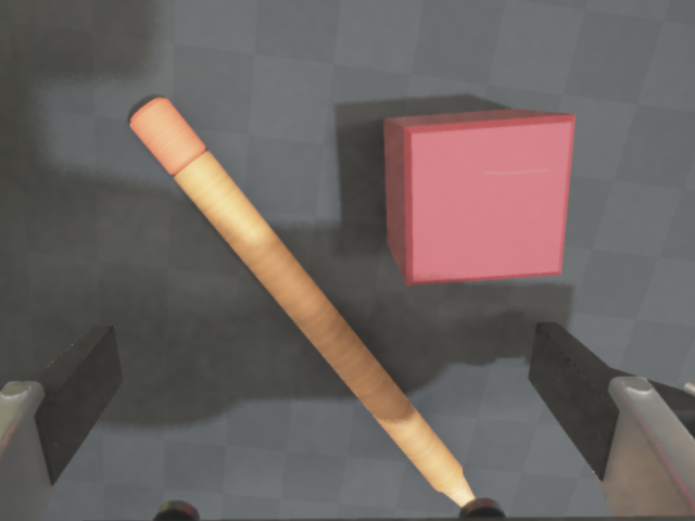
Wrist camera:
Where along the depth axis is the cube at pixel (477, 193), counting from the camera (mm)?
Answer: 90 millimeters
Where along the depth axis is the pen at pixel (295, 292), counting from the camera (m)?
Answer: 0.115 meters
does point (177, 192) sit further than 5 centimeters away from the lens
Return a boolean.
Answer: true
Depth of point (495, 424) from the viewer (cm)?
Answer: 14.2 centimeters
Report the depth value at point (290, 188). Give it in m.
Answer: 0.117 meters
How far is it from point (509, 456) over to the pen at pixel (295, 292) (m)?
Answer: 0.083 meters
